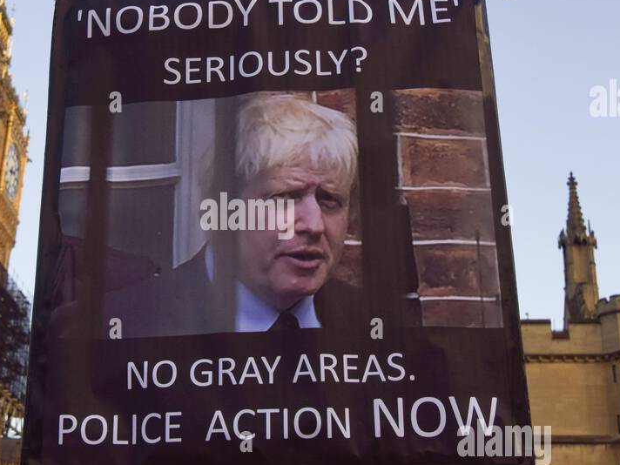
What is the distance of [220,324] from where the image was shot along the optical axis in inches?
274

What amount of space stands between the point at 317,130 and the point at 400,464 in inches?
99.9

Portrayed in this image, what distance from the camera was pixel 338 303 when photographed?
696cm

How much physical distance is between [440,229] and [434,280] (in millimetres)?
396

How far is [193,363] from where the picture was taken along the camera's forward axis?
682 cm

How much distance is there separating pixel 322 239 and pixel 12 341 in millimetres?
71502

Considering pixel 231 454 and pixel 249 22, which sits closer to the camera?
pixel 231 454

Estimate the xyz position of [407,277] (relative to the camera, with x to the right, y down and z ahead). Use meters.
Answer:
(0.70, 0.32, 7.07)

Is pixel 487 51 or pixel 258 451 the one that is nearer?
pixel 258 451

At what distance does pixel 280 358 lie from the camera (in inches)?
267

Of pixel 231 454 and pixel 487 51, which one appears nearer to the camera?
pixel 231 454

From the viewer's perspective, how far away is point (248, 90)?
24.6ft

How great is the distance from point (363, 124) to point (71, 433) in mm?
3113

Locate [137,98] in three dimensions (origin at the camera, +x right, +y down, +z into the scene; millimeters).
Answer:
(-1357, -1050, 7597)

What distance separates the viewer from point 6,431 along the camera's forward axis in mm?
76286

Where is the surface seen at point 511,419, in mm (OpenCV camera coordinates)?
(1354, 1259, 6631)

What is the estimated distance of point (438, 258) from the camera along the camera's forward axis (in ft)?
23.4

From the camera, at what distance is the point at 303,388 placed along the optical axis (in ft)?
21.9

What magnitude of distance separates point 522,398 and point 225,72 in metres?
3.28

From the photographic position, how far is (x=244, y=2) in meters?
7.72

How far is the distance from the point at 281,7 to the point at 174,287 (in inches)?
93.5
